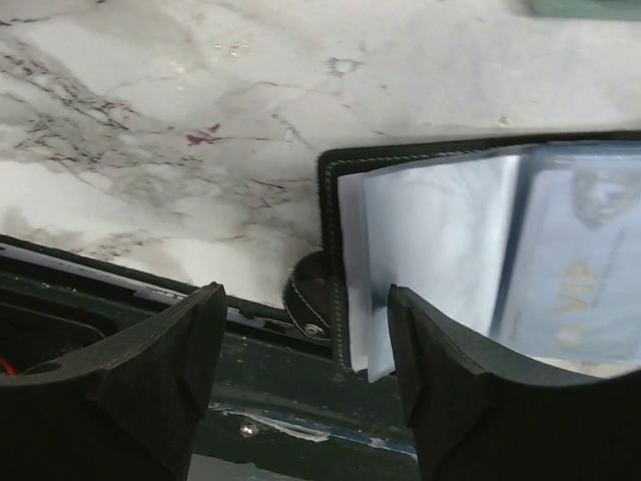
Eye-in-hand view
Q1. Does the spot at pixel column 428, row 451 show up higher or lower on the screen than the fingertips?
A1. lower

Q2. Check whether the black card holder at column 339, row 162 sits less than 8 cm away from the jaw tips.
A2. yes

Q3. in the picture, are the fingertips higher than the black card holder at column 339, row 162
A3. no

